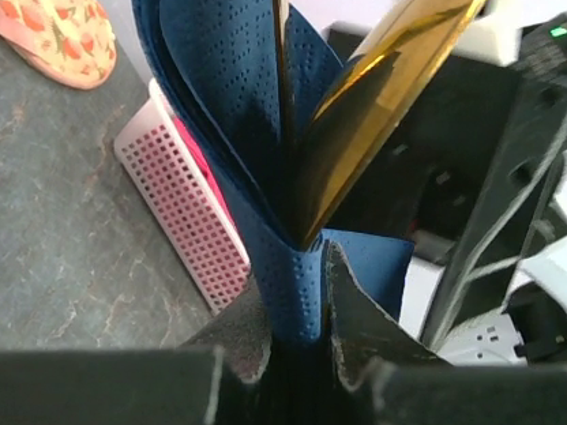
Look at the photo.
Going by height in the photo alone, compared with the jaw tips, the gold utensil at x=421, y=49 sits higher.
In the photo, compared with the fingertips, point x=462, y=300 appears lower.
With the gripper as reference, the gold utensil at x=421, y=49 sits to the right.
